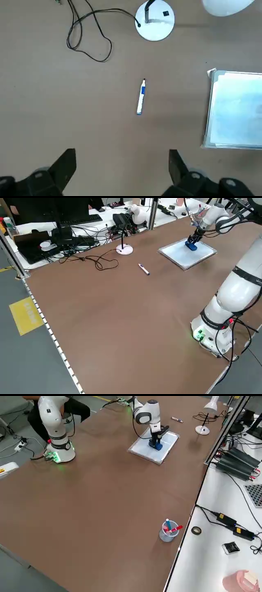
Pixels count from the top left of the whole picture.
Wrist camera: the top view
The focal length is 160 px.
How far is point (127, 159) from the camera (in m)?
0.629
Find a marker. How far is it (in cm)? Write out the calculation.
Position in the image: (140, 96)
Opposite edges: (138, 114), (144, 78)
Size in the image = √((144 - 138)² + (114 - 78)²) = 36 px
Real size ≈ 13.8 cm
Distance = focal length · real size / size in the image = 160 · 13.8 / 36 = 61.3 cm
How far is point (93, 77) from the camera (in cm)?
59.3
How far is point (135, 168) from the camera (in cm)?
63.3
